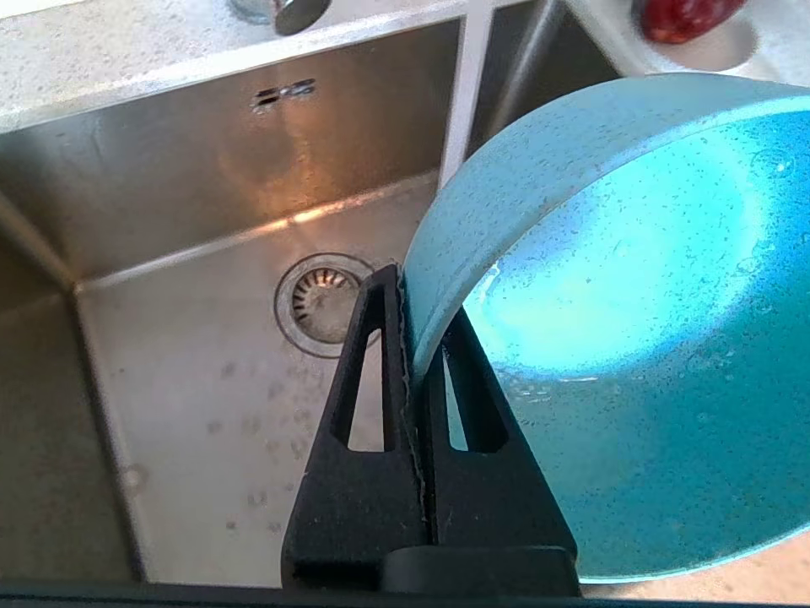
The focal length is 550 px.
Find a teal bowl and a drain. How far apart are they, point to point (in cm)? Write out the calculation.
Teal bowl: pixel (649, 241), depth ≈ 16.2 cm
Drain: pixel (323, 279), depth ≈ 57.5 cm
Difference across the image ≈ 11.6 cm
Depth difference = 57.5 - 16.2 = 41.3 cm
Straight-line distance = √(difference across the image² + depth difference²) = √(11.6² + 41.3²) = 42.9 cm
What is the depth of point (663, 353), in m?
0.179
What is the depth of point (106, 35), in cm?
40.1
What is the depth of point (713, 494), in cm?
15.9
